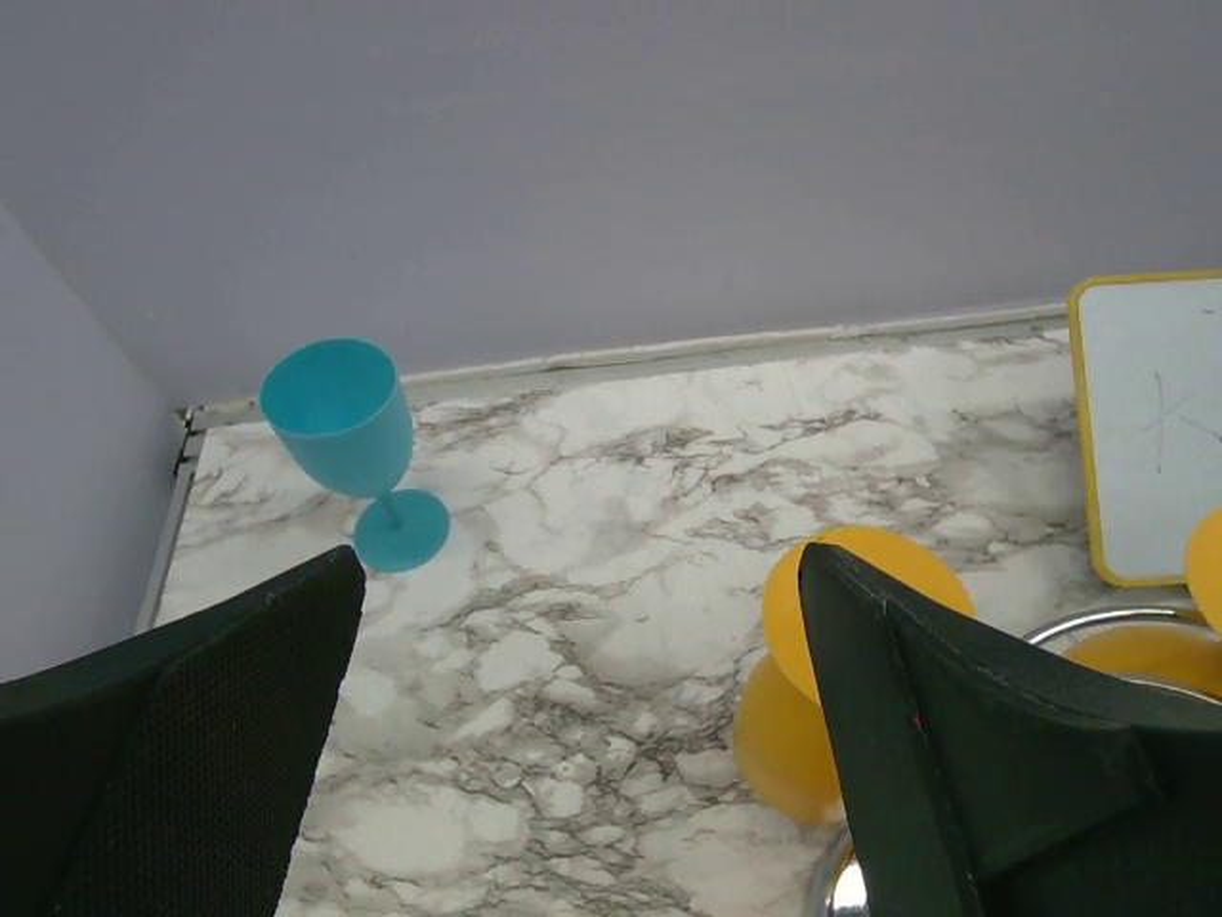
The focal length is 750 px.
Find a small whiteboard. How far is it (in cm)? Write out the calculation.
Position in the image: (1148, 333)
Edges: (1145, 276), (1145, 585)
Size in the image = 585 − 276 = 309 px
True size ≈ 21.1 cm
Distance from the camera = focal length × true size ÷ size in the image = 750 × 21.1 ÷ 309 = 51.2 cm
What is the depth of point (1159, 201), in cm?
63.1
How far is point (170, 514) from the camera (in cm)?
61.3
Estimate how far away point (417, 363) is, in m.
0.69
